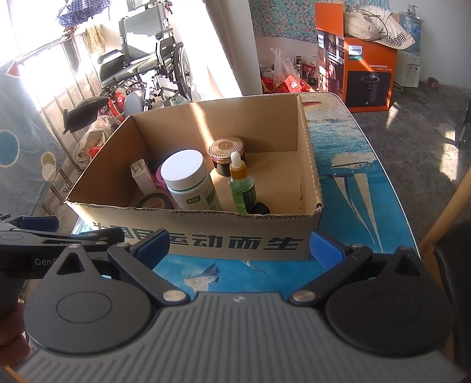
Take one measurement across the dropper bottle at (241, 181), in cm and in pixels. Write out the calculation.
True size ≈ 3.1 cm
Opposite edges: (229, 185), (253, 179)
Apparent size = √((253 − 229)² + (185 − 179)²) = 25 px
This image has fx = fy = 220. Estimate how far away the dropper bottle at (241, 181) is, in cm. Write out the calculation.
Depth = focal length × true size / apparent size = 220 × 3.1 / 25 = 27.3 cm
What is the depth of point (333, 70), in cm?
129.0
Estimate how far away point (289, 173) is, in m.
0.368
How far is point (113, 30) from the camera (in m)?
1.496
